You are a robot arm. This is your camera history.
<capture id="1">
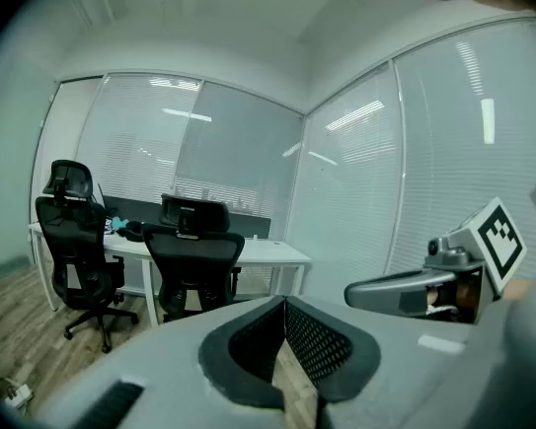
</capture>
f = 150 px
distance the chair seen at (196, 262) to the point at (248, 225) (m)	0.9
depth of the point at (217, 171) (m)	1.5
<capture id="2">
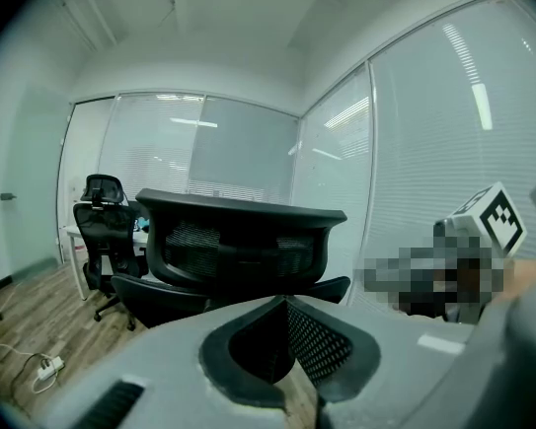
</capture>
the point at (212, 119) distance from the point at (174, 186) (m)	0.9
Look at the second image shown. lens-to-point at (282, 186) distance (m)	1.9
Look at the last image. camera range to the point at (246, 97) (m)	1.7
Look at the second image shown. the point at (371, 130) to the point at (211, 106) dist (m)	1.8
